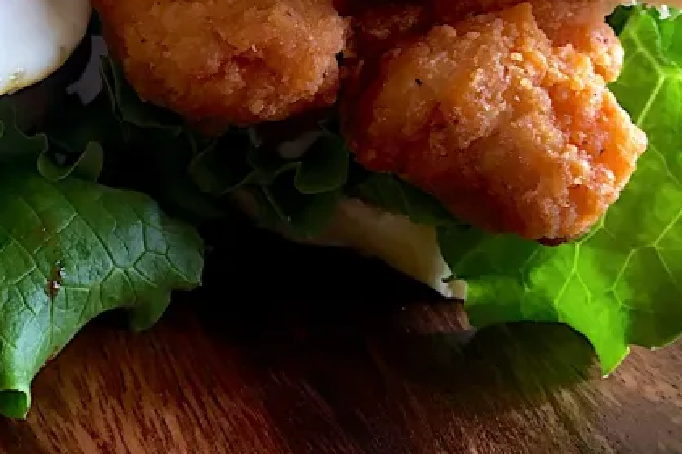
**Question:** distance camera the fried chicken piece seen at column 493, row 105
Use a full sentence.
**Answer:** The camera's distance to the fried chicken piece seen at column 493, row 105 comes out to 29.0 cm.

